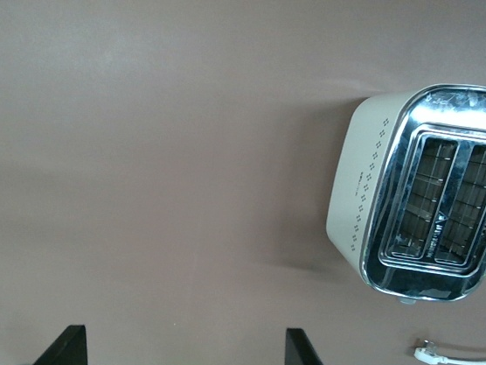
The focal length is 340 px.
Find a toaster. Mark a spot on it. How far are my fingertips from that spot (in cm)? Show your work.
Where the fingertips would meet: pixel (188, 334), depth ≈ 16.4 cm
Toaster: pixel (407, 218), depth ≈ 41.8 cm
Ahead = object depth - fingertip depth = 41.8 - 16.4 = 25.4 cm
Right of the fingertips ≈ 25.5 cm
Down from the fingertips ≈ -5.1 cm
Straight-line distance = sqrt(ahead^2 + right^2 + down^2) = sqrt(25.4^2 + 25.5^2 + (-5.1)^2) = 36.4 cm
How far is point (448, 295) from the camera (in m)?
0.409
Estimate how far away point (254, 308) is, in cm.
62.8
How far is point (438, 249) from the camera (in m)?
0.398
